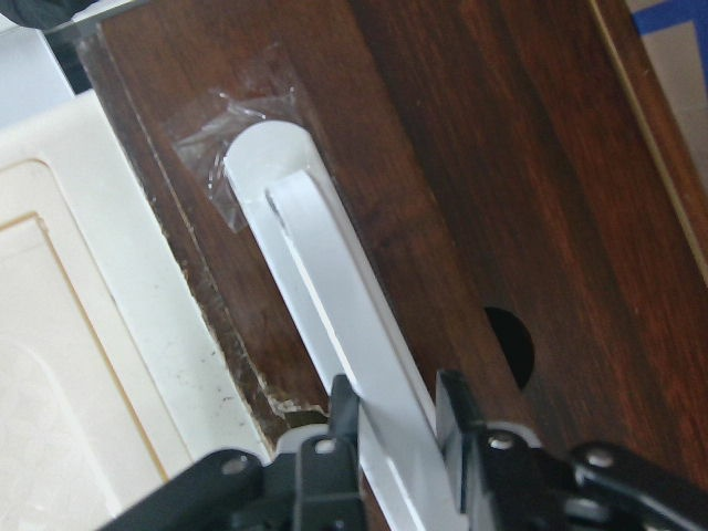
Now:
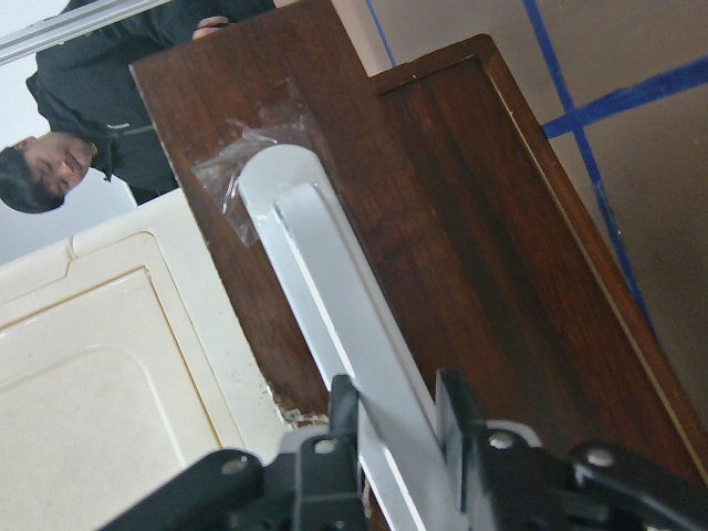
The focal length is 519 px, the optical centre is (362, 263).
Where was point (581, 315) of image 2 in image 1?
[666, 292]
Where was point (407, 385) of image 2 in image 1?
moved
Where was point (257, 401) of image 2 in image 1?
[214, 410]
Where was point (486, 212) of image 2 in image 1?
[547, 143]
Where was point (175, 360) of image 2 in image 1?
[91, 354]
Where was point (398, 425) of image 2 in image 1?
moved
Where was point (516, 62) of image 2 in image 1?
out of view
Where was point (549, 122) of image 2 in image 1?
[651, 7]
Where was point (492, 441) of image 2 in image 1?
on the gripper
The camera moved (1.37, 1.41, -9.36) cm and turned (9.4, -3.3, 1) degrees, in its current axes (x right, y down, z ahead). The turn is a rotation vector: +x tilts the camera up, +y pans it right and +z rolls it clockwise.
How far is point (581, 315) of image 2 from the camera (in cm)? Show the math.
Same point in image 1: (666, 292)
Lens distortion: small
Without the rotation = (666, 292) rotated by (-9.4, 3.3, -1) degrees = (716, 376)
Parallax in x = 716 − 581 = 135 px
Pixels from centre = 716 − 362 = 354 px
Depth = (focal length × move right − pixels from centre × move ahead) / parallax = (519 × 1.37 − 354 × (-9.36)) / 135 = (711.03 − (-3313.44)) / 135 = 4024.47 / 135 = 29.8 cm
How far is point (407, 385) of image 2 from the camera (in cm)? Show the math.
Same point in image 1: it moved, so can't triangulate
Estimated depth ≈ 14.9 cm
